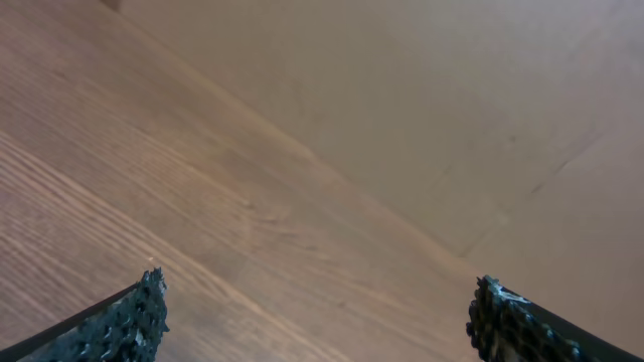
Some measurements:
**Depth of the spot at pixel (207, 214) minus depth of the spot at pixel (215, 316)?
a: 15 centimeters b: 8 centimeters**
b

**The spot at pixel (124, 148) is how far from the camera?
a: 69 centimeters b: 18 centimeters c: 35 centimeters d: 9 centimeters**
c

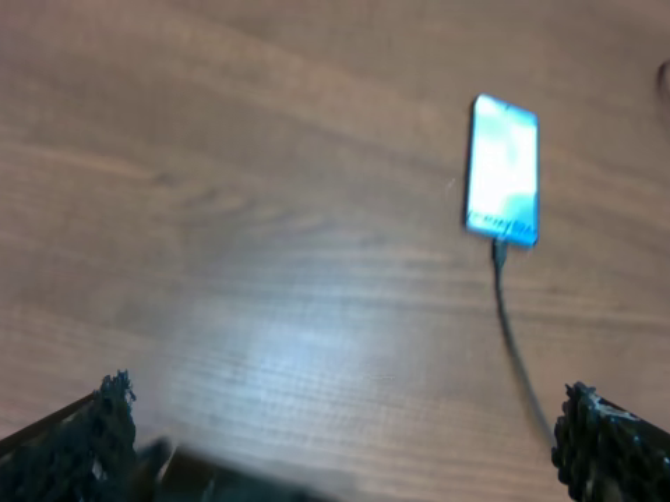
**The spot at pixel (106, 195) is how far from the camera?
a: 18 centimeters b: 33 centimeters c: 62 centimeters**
b

